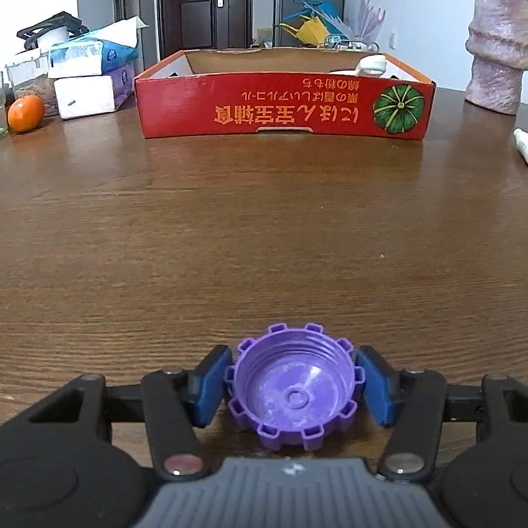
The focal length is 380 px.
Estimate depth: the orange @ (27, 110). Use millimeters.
437 mm

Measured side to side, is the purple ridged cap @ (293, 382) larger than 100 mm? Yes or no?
No

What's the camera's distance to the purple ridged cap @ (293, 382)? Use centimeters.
14.7 cm

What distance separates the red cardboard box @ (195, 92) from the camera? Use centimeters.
36.1 cm

